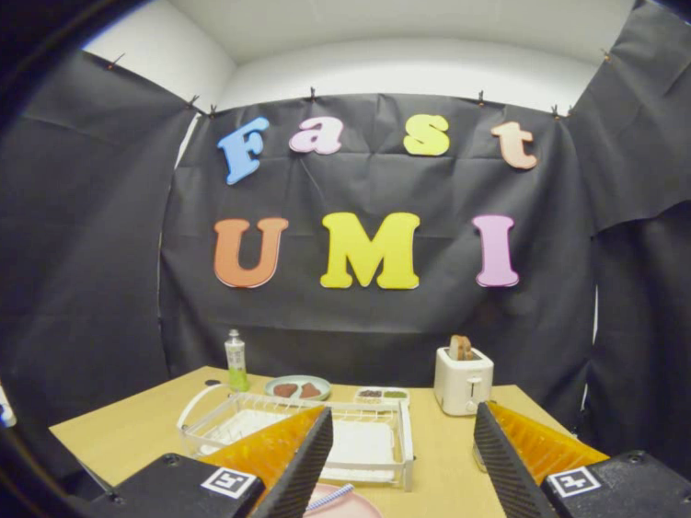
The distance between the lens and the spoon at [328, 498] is 27 centimeters.
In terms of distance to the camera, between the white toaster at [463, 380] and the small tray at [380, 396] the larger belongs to the small tray.
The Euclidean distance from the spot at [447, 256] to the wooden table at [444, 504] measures 89 centimeters.
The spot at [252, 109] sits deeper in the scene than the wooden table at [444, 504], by 99 centimeters.
